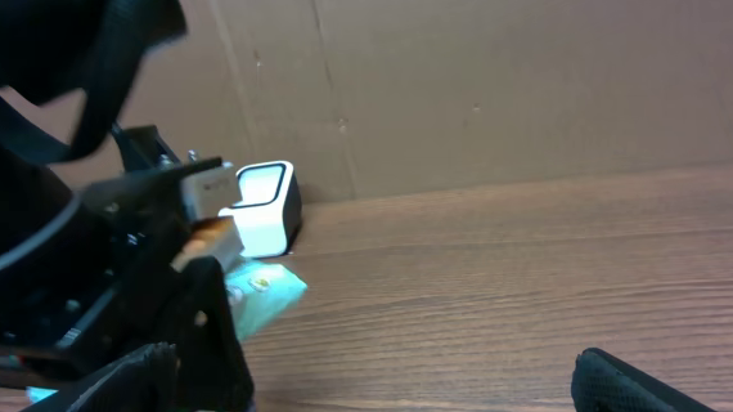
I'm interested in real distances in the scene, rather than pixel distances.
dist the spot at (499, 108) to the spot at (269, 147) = 34 centimetres
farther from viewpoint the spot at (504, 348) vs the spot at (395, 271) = The spot at (395, 271)
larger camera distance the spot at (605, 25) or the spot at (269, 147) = The spot at (269, 147)
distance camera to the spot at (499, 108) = 56 centimetres
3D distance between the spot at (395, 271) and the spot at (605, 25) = 39 centimetres
